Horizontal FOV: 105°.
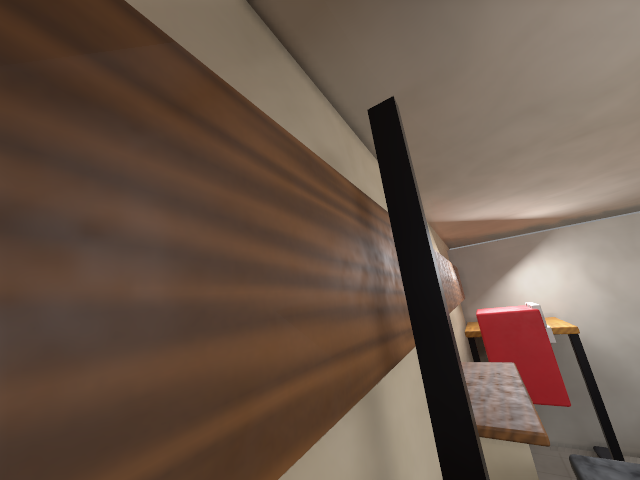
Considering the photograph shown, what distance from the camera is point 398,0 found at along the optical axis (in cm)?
52.7

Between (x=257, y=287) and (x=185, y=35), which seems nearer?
(x=257, y=287)

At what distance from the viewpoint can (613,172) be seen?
5.306ft

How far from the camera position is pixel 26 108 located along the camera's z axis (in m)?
0.136

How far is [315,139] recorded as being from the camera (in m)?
0.616

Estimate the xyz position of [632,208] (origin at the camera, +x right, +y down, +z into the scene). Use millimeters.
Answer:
(3435, -346, 2694)

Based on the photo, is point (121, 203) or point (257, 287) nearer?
point (121, 203)

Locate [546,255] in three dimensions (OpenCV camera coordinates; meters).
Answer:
(2.587, 0.177, 2.798)

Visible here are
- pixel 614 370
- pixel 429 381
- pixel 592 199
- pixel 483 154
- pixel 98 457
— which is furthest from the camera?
pixel 614 370

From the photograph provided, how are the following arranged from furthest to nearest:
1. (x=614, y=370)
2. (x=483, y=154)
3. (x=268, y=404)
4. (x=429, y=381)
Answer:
1. (x=614, y=370)
2. (x=483, y=154)
3. (x=429, y=381)
4. (x=268, y=404)

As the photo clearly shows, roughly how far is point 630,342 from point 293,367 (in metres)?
3.797

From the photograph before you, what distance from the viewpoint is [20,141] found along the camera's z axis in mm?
131

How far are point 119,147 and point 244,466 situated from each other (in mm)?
256

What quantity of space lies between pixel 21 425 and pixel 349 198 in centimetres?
48.8

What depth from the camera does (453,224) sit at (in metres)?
2.428

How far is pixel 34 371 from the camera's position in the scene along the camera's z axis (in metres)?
0.117

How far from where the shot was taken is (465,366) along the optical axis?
1611 millimetres

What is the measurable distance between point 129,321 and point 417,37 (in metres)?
0.802

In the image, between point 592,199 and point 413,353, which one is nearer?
point 413,353

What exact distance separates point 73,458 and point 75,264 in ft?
0.317

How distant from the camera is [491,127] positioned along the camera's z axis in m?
0.994

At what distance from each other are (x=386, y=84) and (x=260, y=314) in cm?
77.1

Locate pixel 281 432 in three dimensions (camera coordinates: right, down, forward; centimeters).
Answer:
(-3.6, 18.0, 22.9)
